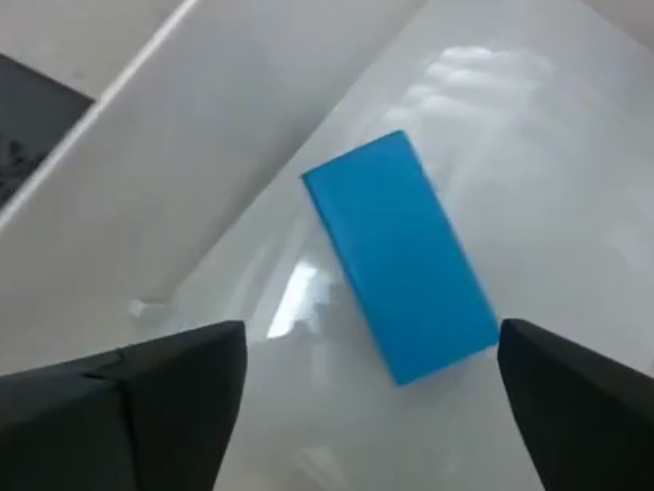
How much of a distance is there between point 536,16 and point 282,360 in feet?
0.443

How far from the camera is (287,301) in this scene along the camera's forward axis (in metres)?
0.163

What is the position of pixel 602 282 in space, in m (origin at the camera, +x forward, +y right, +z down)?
(0.154, 0.082, 0.011)

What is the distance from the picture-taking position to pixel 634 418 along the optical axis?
0.066 meters

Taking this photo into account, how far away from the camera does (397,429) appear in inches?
6.08

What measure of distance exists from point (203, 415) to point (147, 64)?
0.061 metres

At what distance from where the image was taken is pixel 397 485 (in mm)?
151

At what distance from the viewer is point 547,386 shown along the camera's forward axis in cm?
8.6

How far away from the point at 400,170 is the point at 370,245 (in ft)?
0.068

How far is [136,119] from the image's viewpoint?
0.319ft

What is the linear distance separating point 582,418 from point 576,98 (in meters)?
0.118

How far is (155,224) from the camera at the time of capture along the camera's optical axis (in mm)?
127

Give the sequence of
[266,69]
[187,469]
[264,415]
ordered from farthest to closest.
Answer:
1. [264,415]
2. [266,69]
3. [187,469]

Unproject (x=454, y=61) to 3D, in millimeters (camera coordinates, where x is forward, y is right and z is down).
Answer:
(167, 41, -59)

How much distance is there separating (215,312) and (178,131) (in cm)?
7.0

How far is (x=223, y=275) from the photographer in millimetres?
165

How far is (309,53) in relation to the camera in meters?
0.134

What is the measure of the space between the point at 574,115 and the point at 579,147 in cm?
1.0

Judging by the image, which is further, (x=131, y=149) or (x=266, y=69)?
(x=266, y=69)

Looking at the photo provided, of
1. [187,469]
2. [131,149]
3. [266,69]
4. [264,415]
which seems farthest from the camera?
[264,415]

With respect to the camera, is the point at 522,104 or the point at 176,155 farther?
the point at 522,104

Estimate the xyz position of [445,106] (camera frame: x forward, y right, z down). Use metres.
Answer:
(0.166, 0.038, -0.044)

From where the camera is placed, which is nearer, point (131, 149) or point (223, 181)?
point (131, 149)
